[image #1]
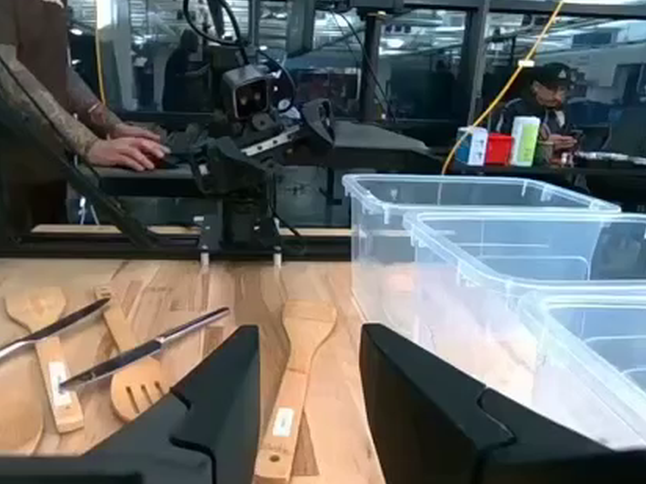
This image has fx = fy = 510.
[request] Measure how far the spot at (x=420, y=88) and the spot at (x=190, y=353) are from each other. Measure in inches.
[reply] 150.6 inches
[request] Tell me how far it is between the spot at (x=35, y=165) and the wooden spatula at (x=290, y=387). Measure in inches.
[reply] 22.9 inches
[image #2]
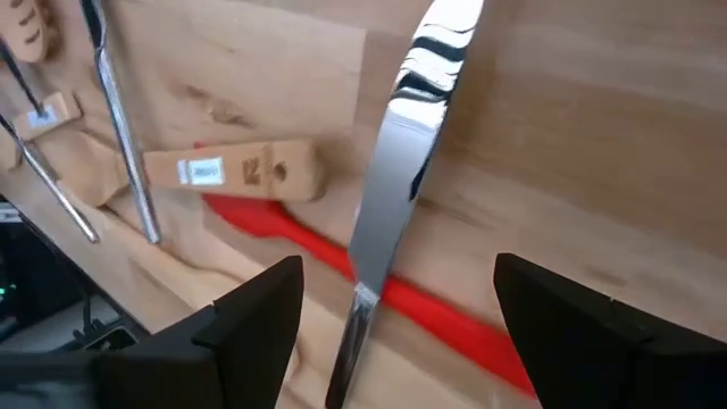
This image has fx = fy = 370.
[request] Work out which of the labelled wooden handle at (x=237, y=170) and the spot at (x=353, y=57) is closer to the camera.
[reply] the spot at (x=353, y=57)
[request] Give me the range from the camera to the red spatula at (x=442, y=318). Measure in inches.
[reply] 5.7 inches
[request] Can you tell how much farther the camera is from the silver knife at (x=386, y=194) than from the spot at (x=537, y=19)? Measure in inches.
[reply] 1.4 inches
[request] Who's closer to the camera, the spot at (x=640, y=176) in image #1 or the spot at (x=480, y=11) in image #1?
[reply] the spot at (x=640, y=176) in image #1
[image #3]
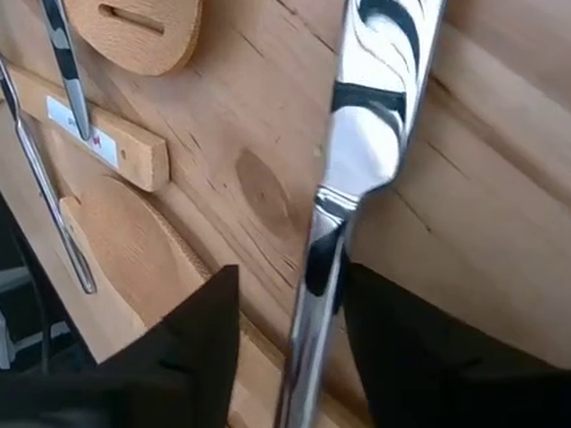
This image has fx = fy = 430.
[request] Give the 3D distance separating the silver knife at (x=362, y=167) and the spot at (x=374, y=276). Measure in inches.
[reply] 1.2 inches
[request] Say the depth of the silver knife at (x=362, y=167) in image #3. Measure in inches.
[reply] 3.0 inches
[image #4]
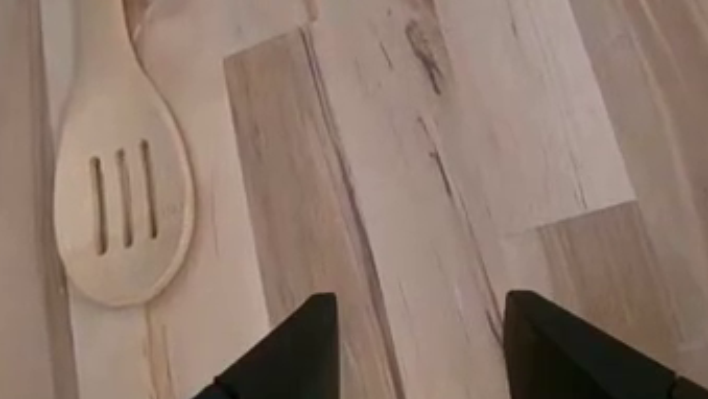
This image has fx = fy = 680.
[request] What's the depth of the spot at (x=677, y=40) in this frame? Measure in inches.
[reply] 8.5 inches
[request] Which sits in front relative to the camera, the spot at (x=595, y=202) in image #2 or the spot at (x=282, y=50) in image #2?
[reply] the spot at (x=595, y=202) in image #2
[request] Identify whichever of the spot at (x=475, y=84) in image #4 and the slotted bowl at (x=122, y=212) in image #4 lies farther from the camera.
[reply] the slotted bowl at (x=122, y=212) in image #4
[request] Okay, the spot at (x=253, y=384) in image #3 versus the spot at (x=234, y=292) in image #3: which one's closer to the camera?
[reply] the spot at (x=234, y=292) in image #3
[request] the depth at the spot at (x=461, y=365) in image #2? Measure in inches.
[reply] 6.0 inches
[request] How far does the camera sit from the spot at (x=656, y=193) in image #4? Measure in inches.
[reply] 8.2 inches
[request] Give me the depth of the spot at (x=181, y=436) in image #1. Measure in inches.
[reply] 2.3 inches
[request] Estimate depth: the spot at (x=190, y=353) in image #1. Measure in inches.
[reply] 19.2 inches
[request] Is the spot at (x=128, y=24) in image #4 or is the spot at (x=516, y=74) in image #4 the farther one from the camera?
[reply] the spot at (x=128, y=24) in image #4
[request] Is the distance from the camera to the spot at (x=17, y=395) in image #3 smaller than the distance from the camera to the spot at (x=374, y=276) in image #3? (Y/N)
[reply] Y
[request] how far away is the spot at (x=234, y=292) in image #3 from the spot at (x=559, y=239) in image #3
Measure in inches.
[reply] 2.3 inches
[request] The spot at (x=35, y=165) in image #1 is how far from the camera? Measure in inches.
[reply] 29.6 inches
